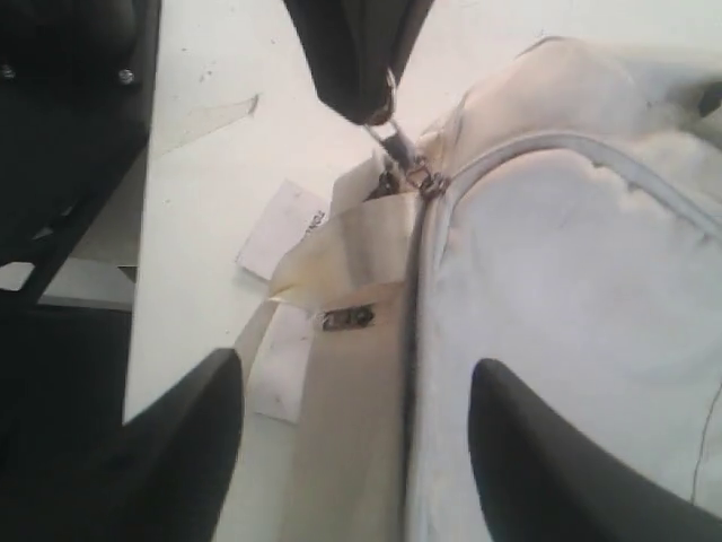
| distance camera to the spot at pixel (159, 19) | 41.1cm |
| sensor-to-spot at pixel (467, 36) distance | 45.4cm |
| the spot at pixel (121, 34) or the spot at pixel (498, 501) in front | The spot at pixel (498, 501) |
| est. distance the spot at pixel (121, 34) to the spot at pixel (175, 326) | 20.2cm |
| the spot at pixel (502, 486) range from camera | 9.8cm |
| the spot at pixel (428, 70) depth (from camera) | 43.9cm |
| the spot at pixel (175, 326) depth value | 35.3cm |
